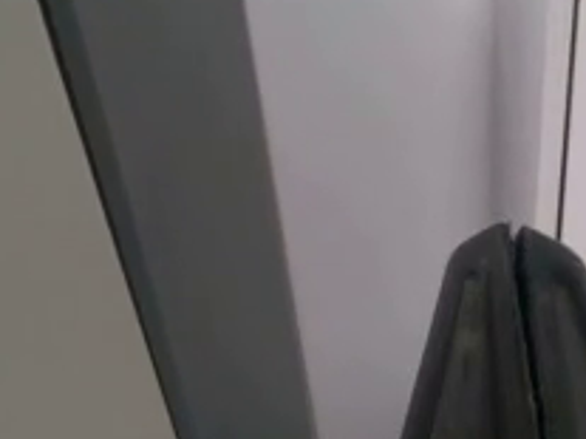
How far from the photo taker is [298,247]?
0.648 metres

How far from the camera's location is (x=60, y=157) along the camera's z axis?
1.097ft

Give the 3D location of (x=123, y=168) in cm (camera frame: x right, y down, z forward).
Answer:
(-5.9, -1.7, 34.0)

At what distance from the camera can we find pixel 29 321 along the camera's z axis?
1.262 feet

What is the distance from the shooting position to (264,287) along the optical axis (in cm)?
57.7

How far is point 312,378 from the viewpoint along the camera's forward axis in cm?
72.1

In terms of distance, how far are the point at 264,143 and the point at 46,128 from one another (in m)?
0.260

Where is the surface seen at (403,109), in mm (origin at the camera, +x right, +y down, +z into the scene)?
(68, -67, 572)

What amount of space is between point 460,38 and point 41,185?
283mm

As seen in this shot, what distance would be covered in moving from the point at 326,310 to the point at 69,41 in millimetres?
399

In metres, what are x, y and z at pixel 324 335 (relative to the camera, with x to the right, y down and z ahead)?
(0.023, 0.088, 0.693)

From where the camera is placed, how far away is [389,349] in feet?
2.266

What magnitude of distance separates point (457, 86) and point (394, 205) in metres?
0.097

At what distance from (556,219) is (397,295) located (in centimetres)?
34.1

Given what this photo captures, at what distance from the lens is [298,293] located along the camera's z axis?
0.672 meters

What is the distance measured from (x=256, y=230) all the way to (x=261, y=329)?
61 millimetres

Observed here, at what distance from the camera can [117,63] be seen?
1.106 ft

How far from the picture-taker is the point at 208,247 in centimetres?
44.6
